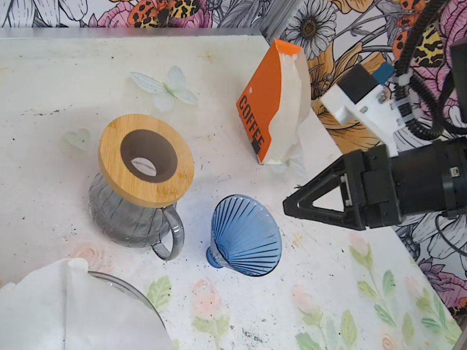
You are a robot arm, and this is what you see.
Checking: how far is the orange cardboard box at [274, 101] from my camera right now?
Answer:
0.492m
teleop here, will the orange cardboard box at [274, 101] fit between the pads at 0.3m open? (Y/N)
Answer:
Y
